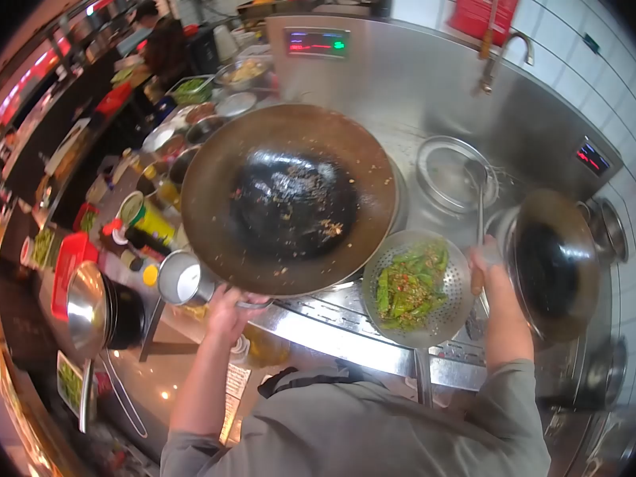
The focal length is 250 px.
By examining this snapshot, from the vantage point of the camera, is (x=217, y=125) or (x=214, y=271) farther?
(x=217, y=125)

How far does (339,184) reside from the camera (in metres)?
0.660

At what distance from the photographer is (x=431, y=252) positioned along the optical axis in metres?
0.612

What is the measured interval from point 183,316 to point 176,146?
0.977m

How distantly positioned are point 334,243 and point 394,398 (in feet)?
1.226

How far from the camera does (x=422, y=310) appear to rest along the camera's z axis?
1.868ft

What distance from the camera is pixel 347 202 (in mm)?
639

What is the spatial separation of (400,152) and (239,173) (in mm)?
578

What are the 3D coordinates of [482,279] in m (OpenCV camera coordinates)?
(0.349, 0.083, 0.432)

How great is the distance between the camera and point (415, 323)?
1.876ft

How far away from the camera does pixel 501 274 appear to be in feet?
1.284

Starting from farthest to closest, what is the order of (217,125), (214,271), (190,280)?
(217,125) → (190,280) → (214,271)

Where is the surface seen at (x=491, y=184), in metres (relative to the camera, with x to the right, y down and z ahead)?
(0.593, -0.195, 0.678)

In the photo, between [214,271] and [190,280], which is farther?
[190,280]

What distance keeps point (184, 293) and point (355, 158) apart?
605 mm

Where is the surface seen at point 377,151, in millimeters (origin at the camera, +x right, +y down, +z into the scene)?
(147, -218, 572)

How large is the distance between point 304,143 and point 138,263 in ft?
2.245

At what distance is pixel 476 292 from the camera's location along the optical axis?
1.365 ft

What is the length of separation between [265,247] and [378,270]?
0.297m

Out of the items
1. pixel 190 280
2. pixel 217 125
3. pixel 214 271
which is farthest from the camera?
pixel 217 125

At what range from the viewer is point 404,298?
1.902 ft

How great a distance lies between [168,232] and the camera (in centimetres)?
70.1
